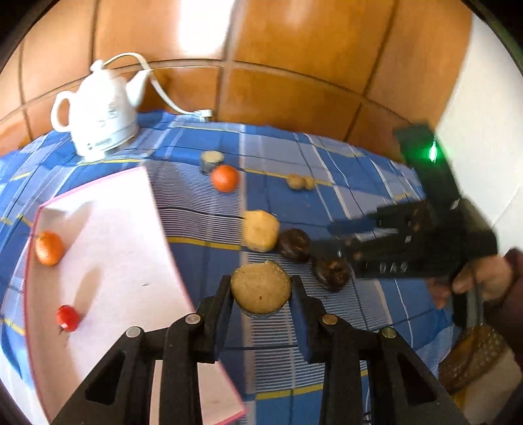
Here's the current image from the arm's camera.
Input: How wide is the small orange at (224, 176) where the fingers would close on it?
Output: 3.7 cm
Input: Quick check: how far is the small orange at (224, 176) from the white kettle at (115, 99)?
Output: 26.6 cm
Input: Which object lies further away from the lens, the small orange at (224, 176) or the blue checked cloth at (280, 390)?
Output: the small orange
